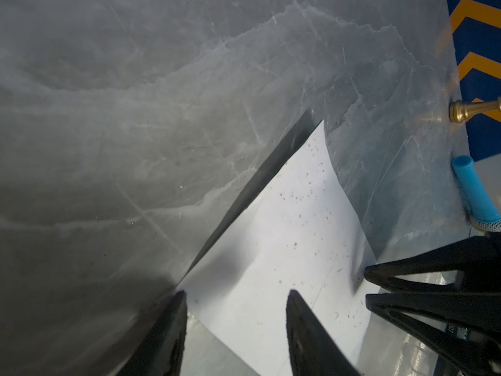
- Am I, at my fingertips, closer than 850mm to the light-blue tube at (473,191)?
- Yep
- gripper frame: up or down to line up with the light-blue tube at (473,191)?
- Down
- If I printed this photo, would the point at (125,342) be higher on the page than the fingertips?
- Nope
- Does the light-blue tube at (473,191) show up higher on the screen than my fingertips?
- Yep
